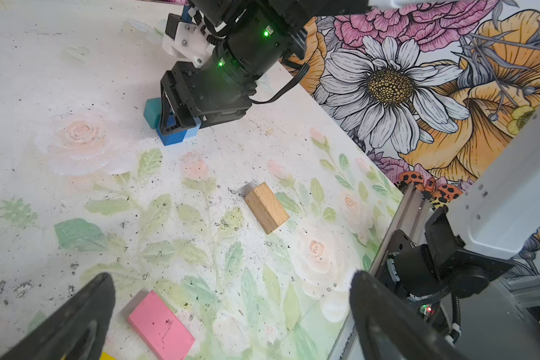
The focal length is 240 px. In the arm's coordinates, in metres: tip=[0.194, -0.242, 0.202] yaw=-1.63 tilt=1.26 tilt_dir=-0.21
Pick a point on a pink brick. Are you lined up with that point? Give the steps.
Pink brick: at (152, 320)
Where the gripper would land if lowered straight down: (142, 351)
Error right in the image ≈ 0.001 m
Error up in the image ≈ 0.020 m
Image right, in the arm's axes = (cos(yaw), sin(yaw)) = (cos(-1.63), sin(-1.63)) = (-0.059, -0.998)
Image up, in the arm's axes = (-sin(yaw), cos(yaw)) = (0.998, -0.059)
Move = error right · image right + error up · image up = 0.001 · (-0.059, -0.998) + 0.020 · (0.998, -0.059) = (0.020, -0.002) m
Goal = tip + move = (0.194, -0.242) + (0.020, -0.002) = (0.214, -0.244) m
Length of the move = √(0.020² + (-0.002)²) = 0.02010 m
Lined up (within 0.02 m)? 0.02010 ≥ 0.02, so no
